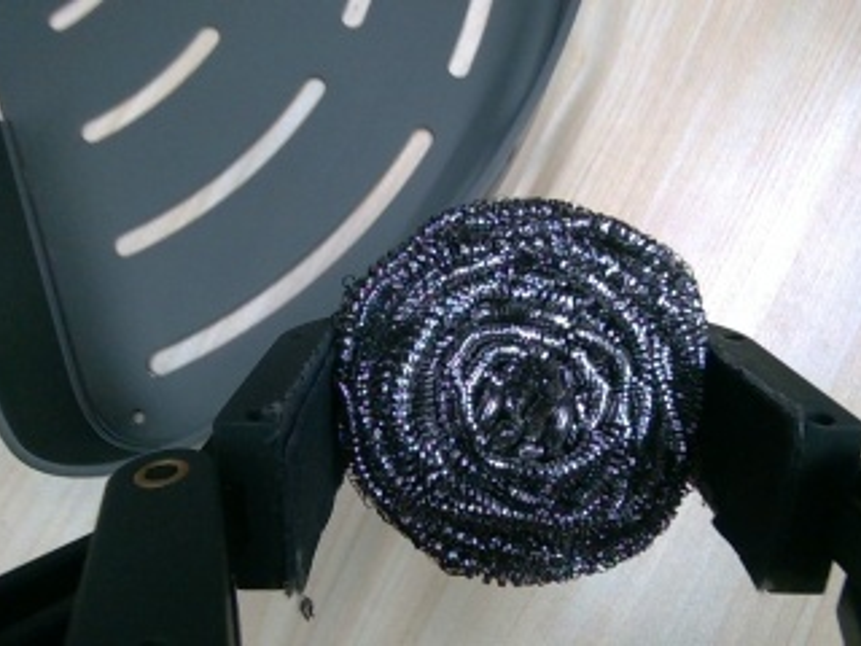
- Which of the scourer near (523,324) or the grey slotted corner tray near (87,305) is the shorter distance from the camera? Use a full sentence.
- Comparing how far the scourer near (523,324) and the grey slotted corner tray near (87,305) are from the camera, the nearer is the scourer.
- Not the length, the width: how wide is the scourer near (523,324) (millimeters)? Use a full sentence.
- A gripper closing on the scourer near (523,324) needs an opening of about 53 millimeters.
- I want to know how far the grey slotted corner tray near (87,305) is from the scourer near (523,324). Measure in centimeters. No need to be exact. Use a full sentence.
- The distance from the grey slotted corner tray near (87,305) to the scourer near (523,324) is 17 centimeters.
